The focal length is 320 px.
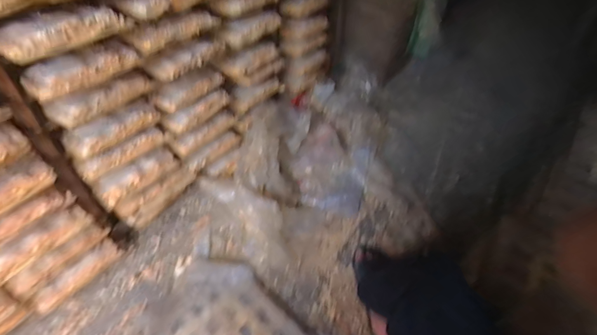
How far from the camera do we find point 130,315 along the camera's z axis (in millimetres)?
874

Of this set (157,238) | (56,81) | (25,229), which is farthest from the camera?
(157,238)

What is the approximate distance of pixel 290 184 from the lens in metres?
1.133

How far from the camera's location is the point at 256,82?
3.670 feet

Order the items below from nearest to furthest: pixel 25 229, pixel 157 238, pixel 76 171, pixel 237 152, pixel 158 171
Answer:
pixel 25 229 < pixel 76 171 < pixel 158 171 < pixel 157 238 < pixel 237 152

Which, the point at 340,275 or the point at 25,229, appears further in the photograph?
the point at 340,275

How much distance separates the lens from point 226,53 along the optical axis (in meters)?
0.955

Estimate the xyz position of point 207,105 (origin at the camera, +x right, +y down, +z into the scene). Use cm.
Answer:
(-27.7, -18.8, 97.8)

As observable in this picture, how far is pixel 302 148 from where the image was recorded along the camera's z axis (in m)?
1.227

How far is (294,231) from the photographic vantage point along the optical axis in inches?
41.59

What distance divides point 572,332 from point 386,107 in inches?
43.29

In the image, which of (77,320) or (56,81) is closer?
(56,81)

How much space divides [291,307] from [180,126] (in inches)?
23.73

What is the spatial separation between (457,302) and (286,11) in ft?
3.368

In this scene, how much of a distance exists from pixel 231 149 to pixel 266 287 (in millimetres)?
499

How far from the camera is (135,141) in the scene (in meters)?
0.838

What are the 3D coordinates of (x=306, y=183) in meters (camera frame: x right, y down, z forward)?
(0.029, 0.061, 1.205)

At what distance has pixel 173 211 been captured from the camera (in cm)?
116.6

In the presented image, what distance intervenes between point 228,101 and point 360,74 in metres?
0.822

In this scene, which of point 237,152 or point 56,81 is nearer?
point 56,81

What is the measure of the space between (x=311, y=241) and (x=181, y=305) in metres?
0.419

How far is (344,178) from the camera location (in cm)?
121.3

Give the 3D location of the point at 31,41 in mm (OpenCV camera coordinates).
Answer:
(-461, -218, 557)
